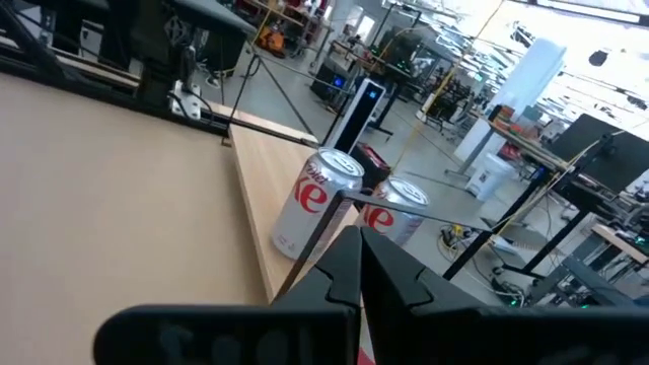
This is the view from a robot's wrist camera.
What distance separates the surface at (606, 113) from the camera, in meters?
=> about 3.99 meters
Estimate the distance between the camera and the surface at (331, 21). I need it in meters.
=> about 4.43 meters
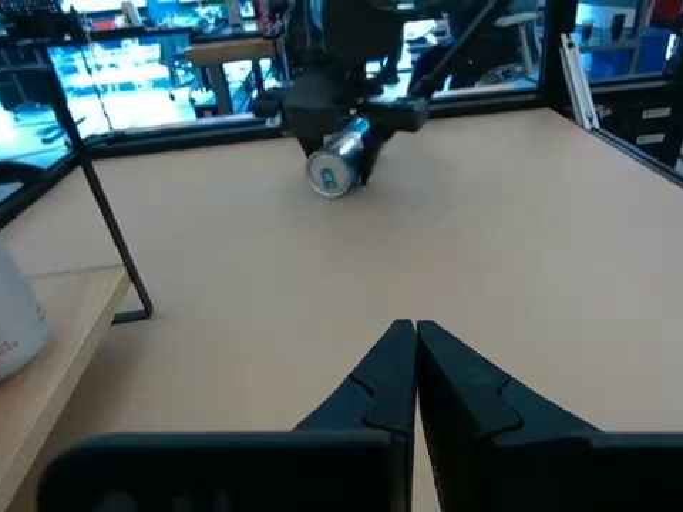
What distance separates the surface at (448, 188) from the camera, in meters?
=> about 0.53 meters
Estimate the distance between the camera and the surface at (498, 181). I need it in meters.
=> about 0.53 meters
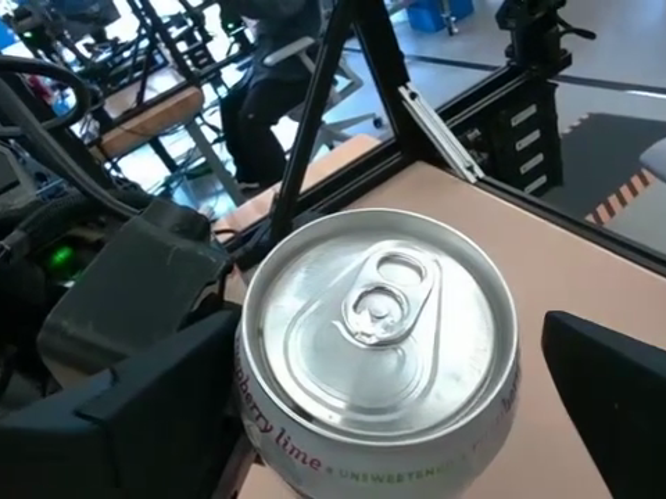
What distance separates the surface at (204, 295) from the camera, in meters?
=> about 0.13 meters
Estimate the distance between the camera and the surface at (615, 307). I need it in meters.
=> about 0.35 meters
